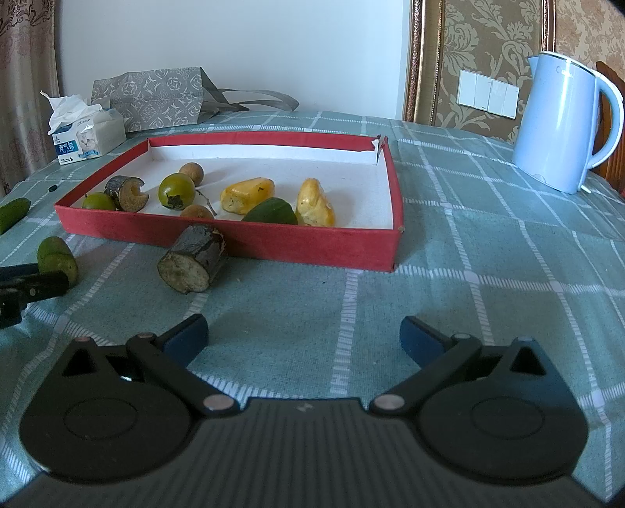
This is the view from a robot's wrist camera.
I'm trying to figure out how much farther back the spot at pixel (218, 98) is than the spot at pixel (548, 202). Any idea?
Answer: Around 255 mm.
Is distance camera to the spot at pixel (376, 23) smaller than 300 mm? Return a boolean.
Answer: False
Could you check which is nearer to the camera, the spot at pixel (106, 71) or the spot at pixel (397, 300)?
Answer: The spot at pixel (397, 300).
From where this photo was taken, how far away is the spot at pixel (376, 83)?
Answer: Around 679 mm.
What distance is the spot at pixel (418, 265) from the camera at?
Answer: Around 201 mm.
